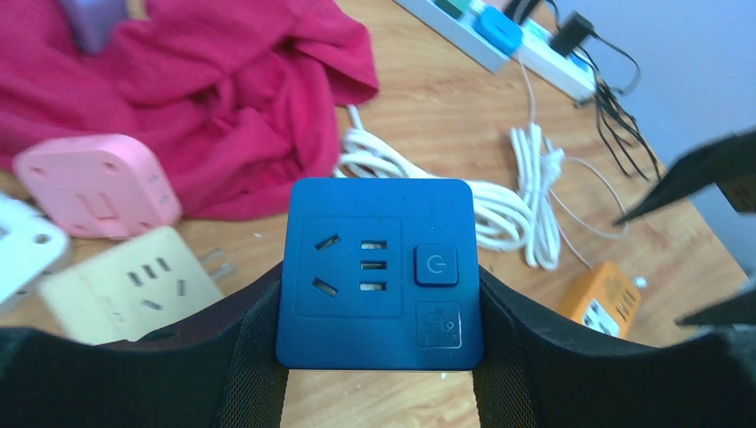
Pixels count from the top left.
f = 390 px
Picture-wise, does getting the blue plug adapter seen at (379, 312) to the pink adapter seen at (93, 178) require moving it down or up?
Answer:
up
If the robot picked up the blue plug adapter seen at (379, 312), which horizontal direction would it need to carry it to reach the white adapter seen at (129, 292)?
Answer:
left
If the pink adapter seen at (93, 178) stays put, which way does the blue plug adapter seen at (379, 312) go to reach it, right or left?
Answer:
left
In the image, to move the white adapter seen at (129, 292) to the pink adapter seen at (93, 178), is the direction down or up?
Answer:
up
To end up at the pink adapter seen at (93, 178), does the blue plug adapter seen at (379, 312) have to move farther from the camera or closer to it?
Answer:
farther
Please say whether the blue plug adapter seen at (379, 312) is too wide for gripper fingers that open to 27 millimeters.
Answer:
yep
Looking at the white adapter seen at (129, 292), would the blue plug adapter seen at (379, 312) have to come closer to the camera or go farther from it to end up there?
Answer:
farther
